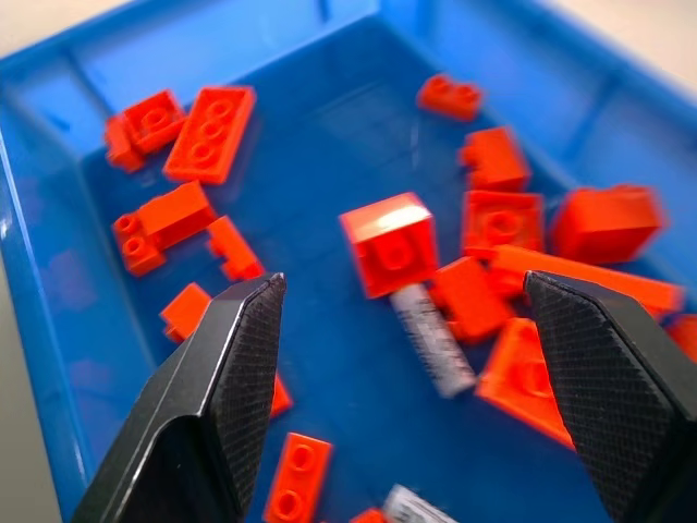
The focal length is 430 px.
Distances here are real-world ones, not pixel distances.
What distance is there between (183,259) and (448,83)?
0.500 feet

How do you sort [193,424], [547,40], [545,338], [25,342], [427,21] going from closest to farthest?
[193,424] → [545,338] → [25,342] → [547,40] → [427,21]

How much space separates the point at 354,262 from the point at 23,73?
7.19 inches

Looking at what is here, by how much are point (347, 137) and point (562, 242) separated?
4.36 inches

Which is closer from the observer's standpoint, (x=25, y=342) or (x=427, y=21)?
(x=25, y=342)

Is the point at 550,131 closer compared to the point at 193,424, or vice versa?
the point at 193,424

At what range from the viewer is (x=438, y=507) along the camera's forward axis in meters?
0.136

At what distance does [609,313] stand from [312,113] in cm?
18.7

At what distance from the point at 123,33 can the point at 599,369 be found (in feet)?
0.809

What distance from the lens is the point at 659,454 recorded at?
0.192 feet

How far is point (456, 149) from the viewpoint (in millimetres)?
205

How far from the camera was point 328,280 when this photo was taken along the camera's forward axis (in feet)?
0.598

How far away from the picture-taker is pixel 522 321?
14.5 centimetres

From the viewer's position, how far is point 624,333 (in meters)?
0.067

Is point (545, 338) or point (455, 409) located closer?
point (545, 338)

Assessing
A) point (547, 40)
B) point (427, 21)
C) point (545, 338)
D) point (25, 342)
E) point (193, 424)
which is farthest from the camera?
point (427, 21)

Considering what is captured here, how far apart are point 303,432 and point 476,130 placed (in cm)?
15.7

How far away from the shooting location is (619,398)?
0.066 metres

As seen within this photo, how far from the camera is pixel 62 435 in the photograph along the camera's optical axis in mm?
117

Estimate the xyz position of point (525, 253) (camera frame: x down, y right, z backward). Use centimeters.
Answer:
(-0.3, 6.6, -15.5)

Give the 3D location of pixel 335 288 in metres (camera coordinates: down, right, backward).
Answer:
(0.011, -0.003, -0.180)

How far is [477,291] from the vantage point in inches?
6.40

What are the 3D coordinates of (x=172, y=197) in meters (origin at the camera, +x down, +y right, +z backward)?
(-0.030, -0.080, -0.201)
